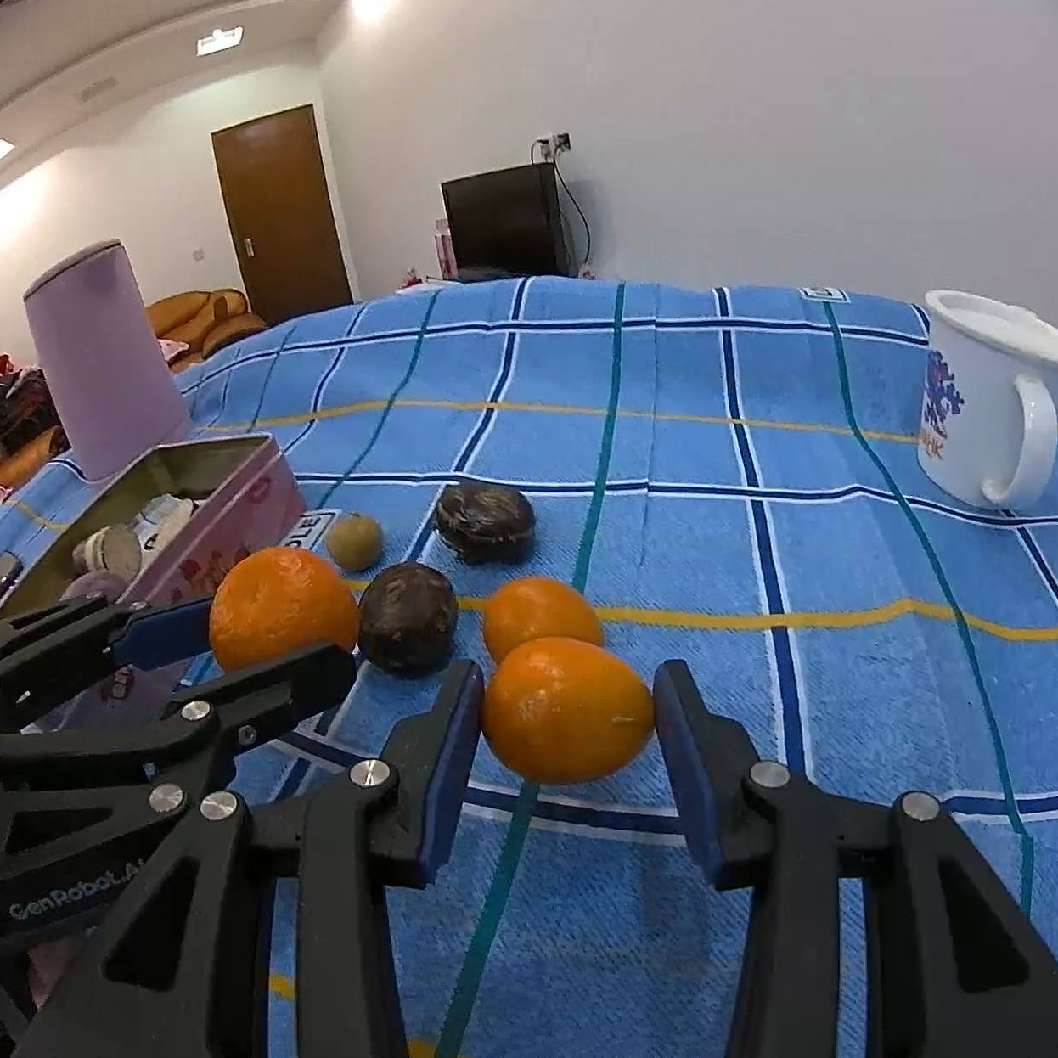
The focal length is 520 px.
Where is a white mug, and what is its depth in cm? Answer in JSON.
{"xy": [999, 381], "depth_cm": 16.8}
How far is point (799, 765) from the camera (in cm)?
13.1
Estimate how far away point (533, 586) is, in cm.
16.4
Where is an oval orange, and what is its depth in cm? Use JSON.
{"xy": [565, 711], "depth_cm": 10.6}
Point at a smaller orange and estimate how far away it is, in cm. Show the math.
Pixel: (532, 607)
Edges: (482, 625), (591, 606)
Size in the image = sqrt((591 - 482)**2 + (625 - 606)**2) = 111 px
True size ~ 3.6 cm
Distance = focal length * true size / size in the image = 520 * 3.6 / 111 = 16.9 cm
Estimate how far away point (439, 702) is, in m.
0.100
